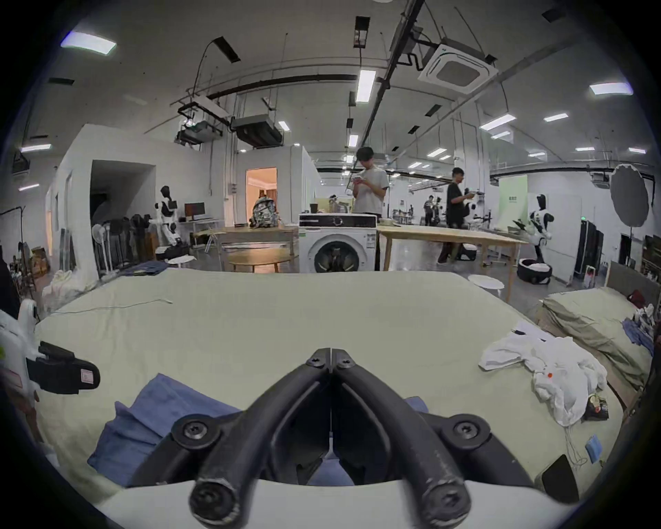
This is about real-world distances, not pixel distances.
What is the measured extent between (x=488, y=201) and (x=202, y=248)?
8927 millimetres

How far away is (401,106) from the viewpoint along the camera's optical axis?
556.5 cm

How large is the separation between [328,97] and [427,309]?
25.887 ft

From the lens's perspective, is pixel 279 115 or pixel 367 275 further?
pixel 279 115

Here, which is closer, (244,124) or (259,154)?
(244,124)

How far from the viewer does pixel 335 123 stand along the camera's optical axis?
23.815ft

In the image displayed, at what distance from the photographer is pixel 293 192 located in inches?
240.68

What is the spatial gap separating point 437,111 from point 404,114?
4.754 ft

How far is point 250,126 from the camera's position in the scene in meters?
4.196

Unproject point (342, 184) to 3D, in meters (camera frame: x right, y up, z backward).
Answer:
(0.498, 3.432, -7.935)

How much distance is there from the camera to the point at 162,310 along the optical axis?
51.4cm

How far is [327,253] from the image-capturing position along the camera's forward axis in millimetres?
1540

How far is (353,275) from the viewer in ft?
3.100

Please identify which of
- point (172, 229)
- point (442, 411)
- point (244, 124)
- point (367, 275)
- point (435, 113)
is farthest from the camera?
point (435, 113)

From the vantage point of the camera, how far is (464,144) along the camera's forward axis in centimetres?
465.3

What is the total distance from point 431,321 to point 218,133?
273.14 inches

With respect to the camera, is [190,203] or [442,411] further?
[190,203]

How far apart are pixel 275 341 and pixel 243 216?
674.5 cm

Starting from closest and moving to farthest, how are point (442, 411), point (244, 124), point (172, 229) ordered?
point (442, 411) → point (172, 229) → point (244, 124)

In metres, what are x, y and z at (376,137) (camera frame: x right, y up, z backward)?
(2.188, 6.002, -7.821)

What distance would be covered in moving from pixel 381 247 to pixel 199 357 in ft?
4.889

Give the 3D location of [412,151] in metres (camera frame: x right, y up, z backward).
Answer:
(3.577, 4.945, -7.162)

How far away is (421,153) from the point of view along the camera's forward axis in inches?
276.35
